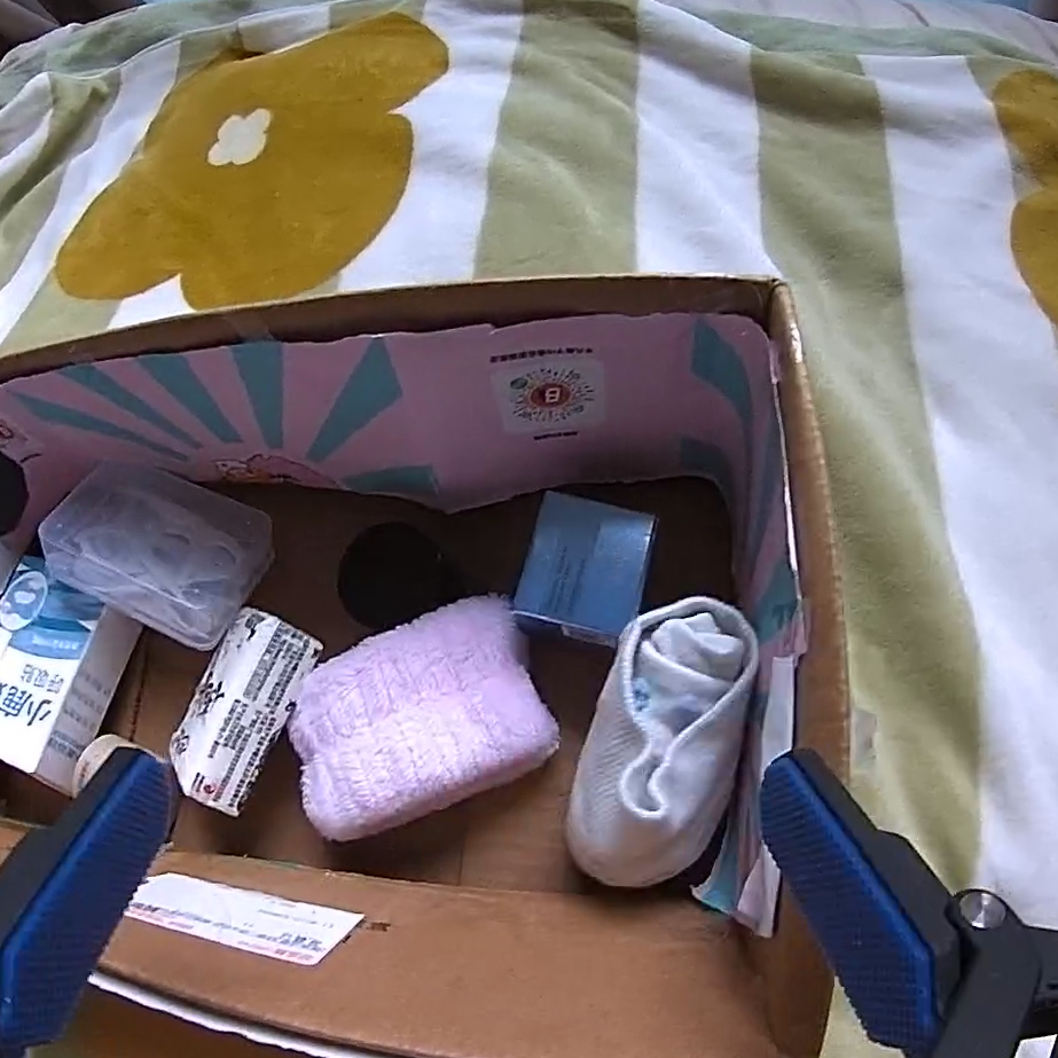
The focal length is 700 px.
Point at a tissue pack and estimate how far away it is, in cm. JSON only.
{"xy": [242, 710], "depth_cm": 20.2}
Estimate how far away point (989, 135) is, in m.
0.248
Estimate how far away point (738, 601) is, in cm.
19.6
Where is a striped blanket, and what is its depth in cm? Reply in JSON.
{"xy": [1032, 578], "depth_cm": 18.9}
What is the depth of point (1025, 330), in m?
0.219
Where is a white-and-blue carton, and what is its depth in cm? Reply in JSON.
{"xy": [34, 681], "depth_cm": 22.2}
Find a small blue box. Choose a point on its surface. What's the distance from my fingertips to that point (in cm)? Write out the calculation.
Where the fingertips would meet: at (468, 750), depth ~ 12.9 cm
Small blue box: at (584, 578), depth ~ 19.1 cm
Forward = object depth - fingertip depth = 19.1 - 12.9 = 6.2 cm
Right of the fingertips ~ 3.2 cm
Down from the fingertips ~ -3.1 cm
Distance = sqrt(forward**2 + right**2 + down**2) = sqrt(6.2**2 + 3.2**2 + (-3.1)**2) = 7.6 cm
